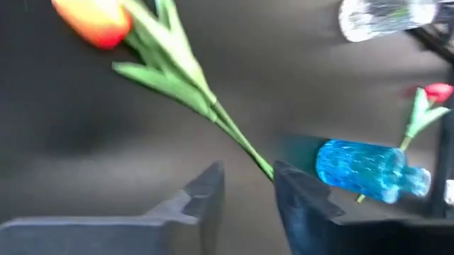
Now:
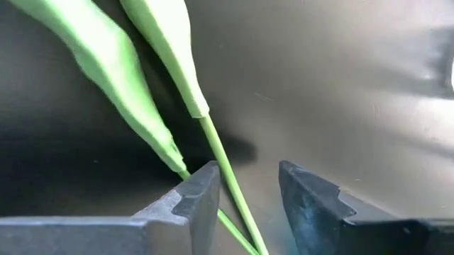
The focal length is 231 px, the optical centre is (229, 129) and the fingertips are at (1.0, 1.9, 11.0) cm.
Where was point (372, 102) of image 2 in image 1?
[316, 59]
